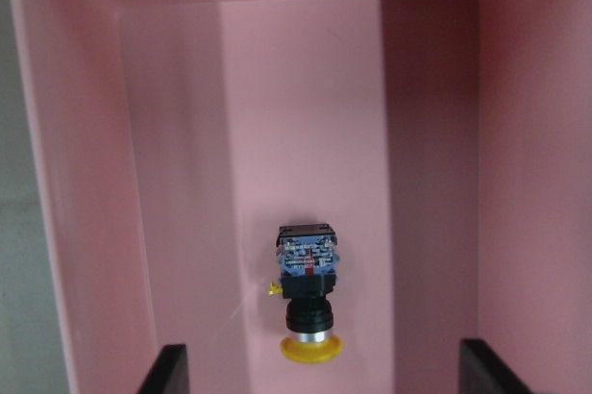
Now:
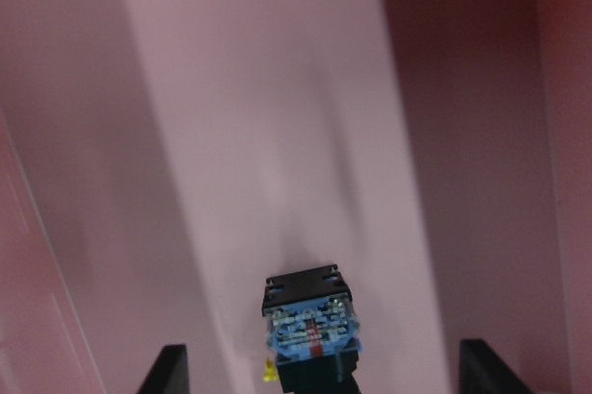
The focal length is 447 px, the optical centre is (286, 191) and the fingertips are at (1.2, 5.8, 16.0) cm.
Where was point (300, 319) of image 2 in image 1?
[302, 248]
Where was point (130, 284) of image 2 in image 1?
[185, 218]
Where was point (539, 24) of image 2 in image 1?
[480, 80]
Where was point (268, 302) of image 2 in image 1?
[283, 235]
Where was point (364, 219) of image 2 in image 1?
[351, 195]
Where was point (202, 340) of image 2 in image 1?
[227, 266]
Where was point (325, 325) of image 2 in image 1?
[318, 254]
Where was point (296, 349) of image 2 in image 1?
[296, 268]
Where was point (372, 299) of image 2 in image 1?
[348, 252]
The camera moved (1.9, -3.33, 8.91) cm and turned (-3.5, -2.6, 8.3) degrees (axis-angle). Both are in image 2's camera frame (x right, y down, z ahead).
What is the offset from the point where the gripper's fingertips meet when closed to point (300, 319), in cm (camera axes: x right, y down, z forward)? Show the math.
In image 1: (302, 248)
Lens distortion: small
Corrected for the turn = (302, 248) rotated by (3.5, 2.6, -8.3) degrees = (328, 216)
Shift in y = 216 - 319 = -103 px
Pixels from centre = 216 - 191 = 25 px
Depth = (focal length × move down - pixels from centre × move ahead) / shift = (447 × (-3.33) - 25 × 8.91) / (-103) = (-1488.51 - 222.75) / (-103) = -1711.26 / (-103) = 16.6 cm
Right of the camera = (x - centre x) × depth / focal length = (300 - 286) × 16.6 / 447 = 0.5 cm
Down from the camera = (y - centre y) × depth / focal length = (319 - 191) × 16.6 / 447 = 4.8 cm
Offset = (right, down, depth) - fingertips = (0.5, 4.8, 16.6) - (1.2, 5.8, 16.0) = (-0.7, -1.0, 0.6) cm
Is that point where the fingertips would close? maybe
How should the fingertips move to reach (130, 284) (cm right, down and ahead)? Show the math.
In image 1: (185, 218)
Lens distortion: small
Corrected for the turn = (185, 218) rotated by (3.5, 2.6, -8.3) degrees = (209, 203)
Shift in y = 203 - 284 = -81 px
Pixels from centre = 203 - 191 = 12 px
Depth = (focal length × move down - pixels from centre × move ahead) / shift = (447 × (-3.33) - 12 × 8.91) / (-81) = (-1488.51 - 106.92) / (-81) = -1595.43 / (-81) = 19.7 cm
Right of the camera = (x - centre x) × depth / focal length = (130 - 286) × 19.7 / 447 = -6.9 cm
Down from the camera = (y - centre y) × depth / focal length = (284 - 191) × 19.7 / 447 = 4.1 cm
Offset = (right, down, depth) - fingertips = (-6.9, 4.1, 19.7) - (1.2, 5.8, 16.0) = (-8.1, -1.7, 3.7) cm
Is that point where the fingertips would close? no
